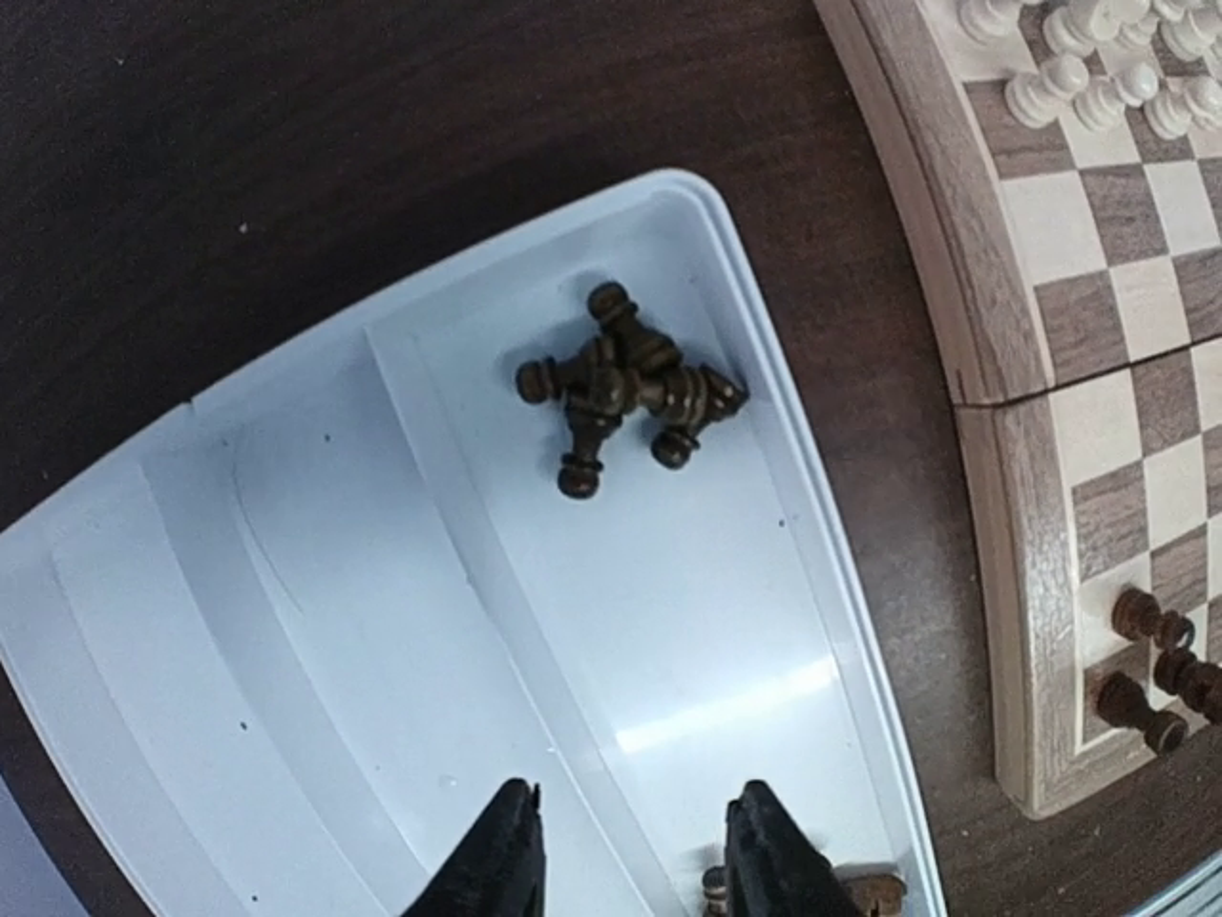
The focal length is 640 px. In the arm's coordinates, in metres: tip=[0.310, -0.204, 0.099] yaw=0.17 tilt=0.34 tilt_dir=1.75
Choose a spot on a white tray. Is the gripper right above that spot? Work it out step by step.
White tray: pixel (319, 610)
Going straight down, the gripper lands at: (637, 638)
Error right in the image ≈ -0.098 m
Error up in the image ≈ 0.005 m
Image right, in the arm's axes = (cos(yaw), sin(yaw)) = (cos(0.17), sin(0.17)) = (0.986, 0.169)
Image up, in the arm's axes = (-sin(yaw), cos(yaw)) = (-0.169, 0.986)
Move = error right × image right + error up × image up = -0.098 × (0.986, 0.169) + 0.005 × (-0.169, 0.986) = (-0.097, -0.012) m
Target = tip + move = (0.310, -0.204) + (-0.097, -0.012) = (0.213, -0.216) m
Length of the move = √((-0.097)² + (-0.012)²) = 0.098 m
Lined up (within 0.02 m)? 0.098 ≥ 0.02, so no
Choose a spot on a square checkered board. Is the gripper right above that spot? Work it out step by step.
Square checkered board: pixel (1114, 211)
Going straight down, the gripper lands at: (637, 638)
Error right in the image ≈ 0.140 m
Error up in the image ≈ 0.126 m
Image right, in the arm's axes = (cos(yaw), sin(yaw)) = (cos(0.17), sin(0.17)) = (0.986, 0.169)
Image up, in the arm's axes = (-sin(yaw), cos(yaw)) = (-0.169, 0.986)
Move = error right × image right + error up × image up = 0.140 × (0.986, 0.169) + 0.126 × (-0.169, 0.986) = (0.117, 0.148) m
Target = tip + move = (0.310, -0.204) + (0.117, 0.148) = (0.427, -0.056) m
Length of the move = √(0.117² + 0.148²) = 0.189 m
Lined up (within 0.02 m)? 0.189 ≥ 0.02, so no
